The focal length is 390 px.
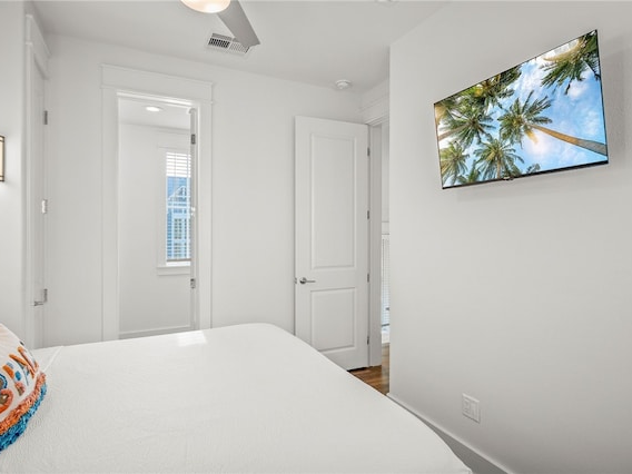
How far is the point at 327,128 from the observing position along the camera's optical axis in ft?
11.4

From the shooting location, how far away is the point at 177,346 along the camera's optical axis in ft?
6.72

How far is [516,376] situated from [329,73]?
259 cm

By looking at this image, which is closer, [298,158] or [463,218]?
[463,218]

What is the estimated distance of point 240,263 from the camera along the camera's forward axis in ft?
10.7

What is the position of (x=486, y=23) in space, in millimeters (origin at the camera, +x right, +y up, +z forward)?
(888, 1106, 2008)

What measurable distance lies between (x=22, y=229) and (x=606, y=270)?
2.72 m

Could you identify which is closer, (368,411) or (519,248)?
(368,411)

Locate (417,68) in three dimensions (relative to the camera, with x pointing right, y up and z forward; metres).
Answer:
(0.65, 1.07, 2.48)

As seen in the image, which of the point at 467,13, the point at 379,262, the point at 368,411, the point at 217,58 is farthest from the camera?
the point at 379,262

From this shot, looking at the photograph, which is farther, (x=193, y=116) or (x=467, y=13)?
(x=193, y=116)

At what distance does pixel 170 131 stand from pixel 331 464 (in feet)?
14.4

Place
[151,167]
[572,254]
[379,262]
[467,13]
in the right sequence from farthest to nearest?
[151,167]
[379,262]
[467,13]
[572,254]

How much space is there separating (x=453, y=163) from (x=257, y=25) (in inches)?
59.6

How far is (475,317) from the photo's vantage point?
2.07 metres

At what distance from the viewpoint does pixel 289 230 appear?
344 centimetres

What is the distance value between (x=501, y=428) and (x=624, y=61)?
67.1 inches

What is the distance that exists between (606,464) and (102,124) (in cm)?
338

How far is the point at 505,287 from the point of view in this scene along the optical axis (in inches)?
74.9

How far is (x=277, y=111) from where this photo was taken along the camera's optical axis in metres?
3.38

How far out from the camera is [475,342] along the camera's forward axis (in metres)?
2.07

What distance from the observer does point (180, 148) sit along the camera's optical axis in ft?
15.4

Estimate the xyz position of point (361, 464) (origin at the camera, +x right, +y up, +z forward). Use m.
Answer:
(0.12, -0.60, 1.04)
